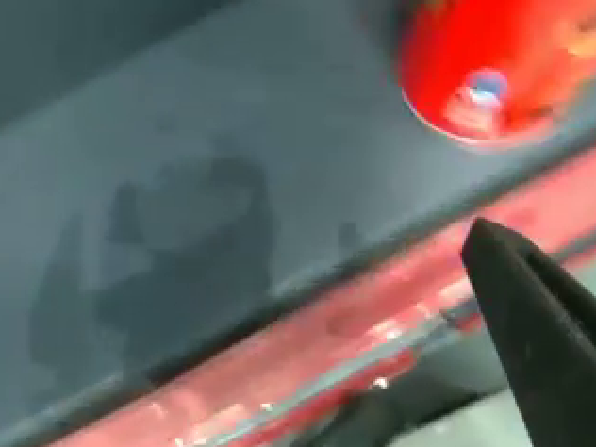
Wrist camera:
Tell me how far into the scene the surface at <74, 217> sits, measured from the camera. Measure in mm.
242 mm

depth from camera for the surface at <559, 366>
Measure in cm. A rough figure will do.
11 cm

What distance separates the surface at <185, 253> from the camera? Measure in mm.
241 mm

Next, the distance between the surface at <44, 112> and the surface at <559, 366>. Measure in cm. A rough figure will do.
22 cm

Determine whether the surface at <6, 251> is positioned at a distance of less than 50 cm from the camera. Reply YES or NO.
YES

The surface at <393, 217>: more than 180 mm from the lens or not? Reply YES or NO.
YES

